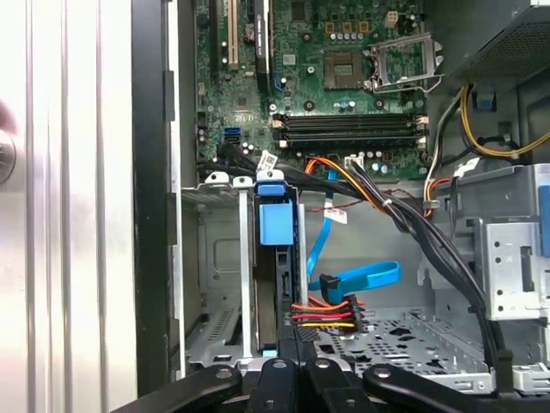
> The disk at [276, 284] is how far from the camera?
22.2 cm
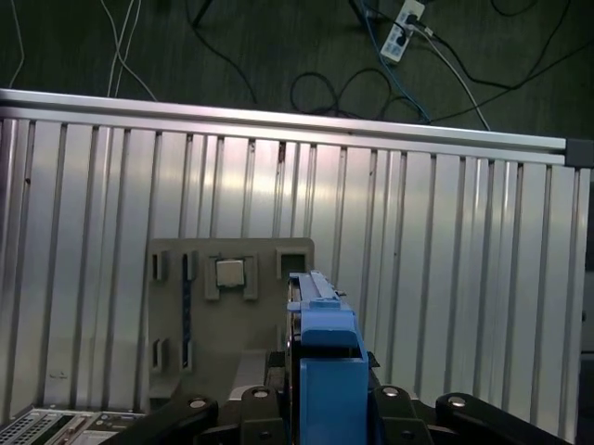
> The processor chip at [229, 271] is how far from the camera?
45.1 cm
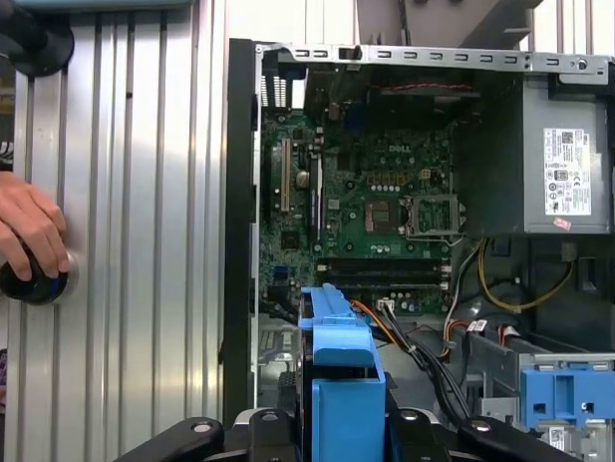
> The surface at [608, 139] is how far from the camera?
35.2 cm
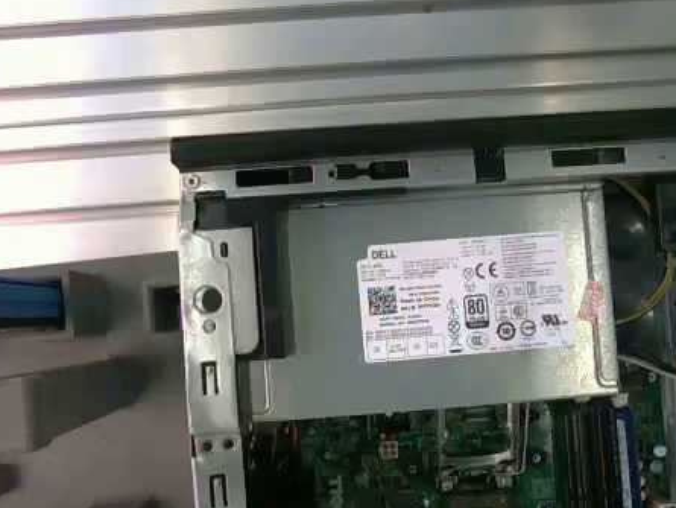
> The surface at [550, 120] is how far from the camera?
21.3 cm
